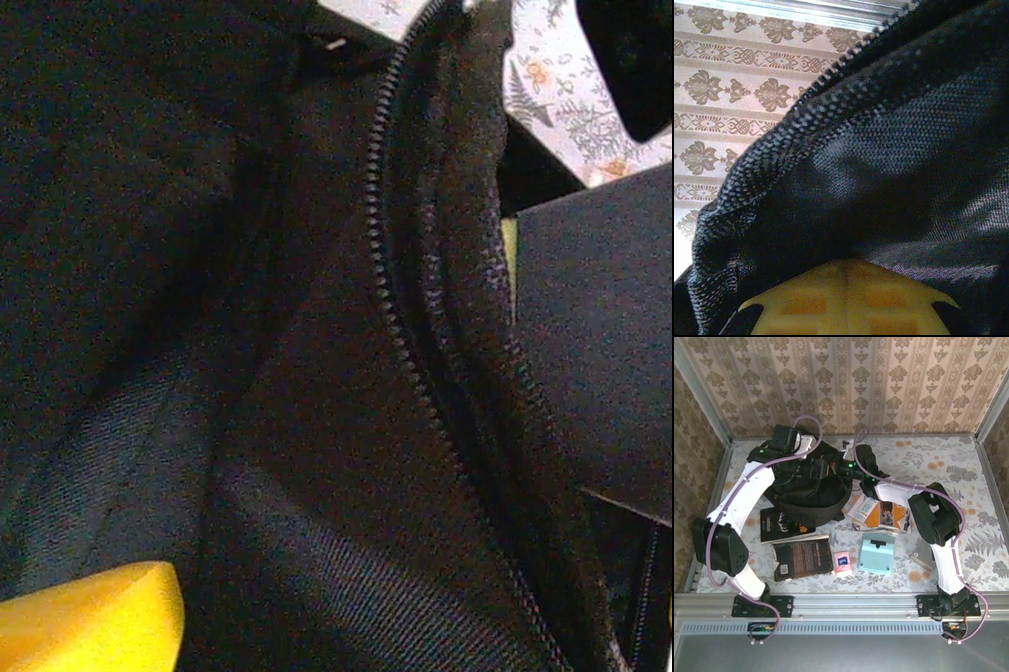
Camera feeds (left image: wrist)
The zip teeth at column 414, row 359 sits 8.9 cm from the camera.
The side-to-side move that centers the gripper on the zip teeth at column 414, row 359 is 0.2 cm to the left.
